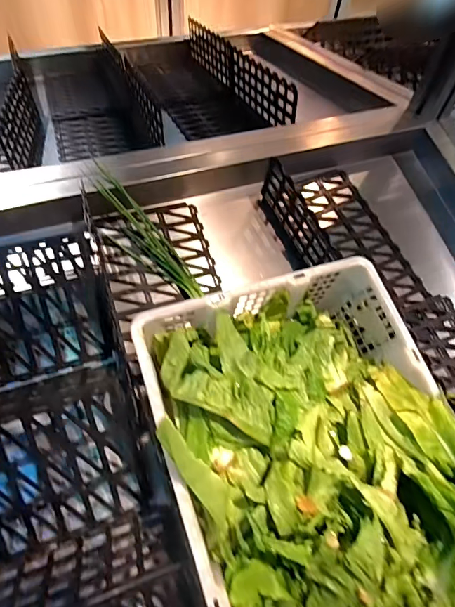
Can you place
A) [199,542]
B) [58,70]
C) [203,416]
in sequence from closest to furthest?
[199,542]
[203,416]
[58,70]

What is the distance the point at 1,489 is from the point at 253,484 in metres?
0.327

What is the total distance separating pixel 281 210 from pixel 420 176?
1.131 feet

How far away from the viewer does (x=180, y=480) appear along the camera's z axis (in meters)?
0.419

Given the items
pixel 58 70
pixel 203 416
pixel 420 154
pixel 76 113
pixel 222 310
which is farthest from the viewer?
pixel 58 70

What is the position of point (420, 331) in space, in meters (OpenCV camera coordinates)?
(0.344, 0.051, 0.716)

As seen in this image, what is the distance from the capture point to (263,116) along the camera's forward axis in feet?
3.215

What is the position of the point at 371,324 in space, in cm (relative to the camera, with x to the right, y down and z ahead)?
(20.9, 3.1, 58.3)

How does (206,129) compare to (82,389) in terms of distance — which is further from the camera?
(206,129)

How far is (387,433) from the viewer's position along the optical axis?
1.582 feet

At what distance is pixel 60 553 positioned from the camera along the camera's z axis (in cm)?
51.8

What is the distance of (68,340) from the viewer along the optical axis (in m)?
0.620

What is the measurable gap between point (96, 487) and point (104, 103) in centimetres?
96.7

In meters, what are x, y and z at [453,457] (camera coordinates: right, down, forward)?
(0.252, 0.172, 0.450)

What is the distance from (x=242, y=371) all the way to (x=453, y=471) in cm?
25.9

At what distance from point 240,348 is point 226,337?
23 mm

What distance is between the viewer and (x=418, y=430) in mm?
465

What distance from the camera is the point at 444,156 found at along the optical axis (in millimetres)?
868

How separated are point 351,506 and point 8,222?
27.85 inches

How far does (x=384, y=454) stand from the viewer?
463 mm

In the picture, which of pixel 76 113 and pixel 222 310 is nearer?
pixel 222 310

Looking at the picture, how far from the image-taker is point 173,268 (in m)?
0.696
